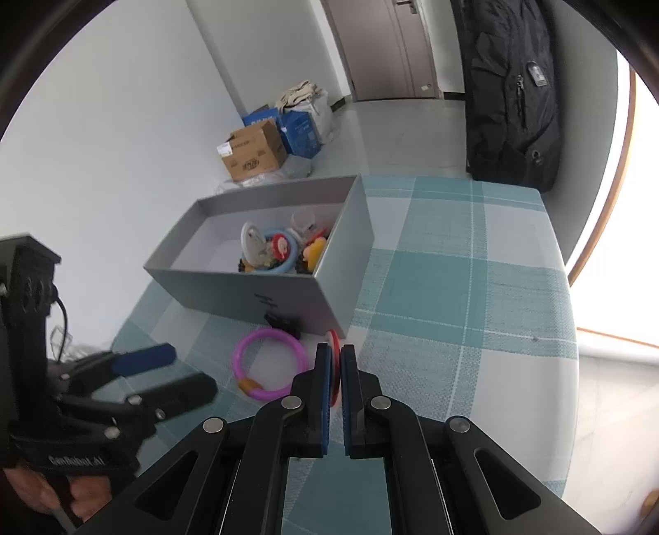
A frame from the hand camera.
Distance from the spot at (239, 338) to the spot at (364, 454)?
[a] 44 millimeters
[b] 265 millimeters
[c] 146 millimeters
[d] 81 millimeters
[c] 146 millimeters
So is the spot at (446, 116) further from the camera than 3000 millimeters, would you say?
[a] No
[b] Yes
[a] No
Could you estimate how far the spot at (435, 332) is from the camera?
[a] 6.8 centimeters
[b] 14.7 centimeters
[b] 14.7 centimeters
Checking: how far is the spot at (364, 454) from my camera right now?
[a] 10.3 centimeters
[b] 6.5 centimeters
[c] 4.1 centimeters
[b] 6.5 centimeters
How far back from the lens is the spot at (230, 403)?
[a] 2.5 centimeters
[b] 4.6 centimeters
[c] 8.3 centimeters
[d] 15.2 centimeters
[d] 15.2 centimeters
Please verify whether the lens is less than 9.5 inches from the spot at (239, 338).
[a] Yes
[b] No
[a] Yes
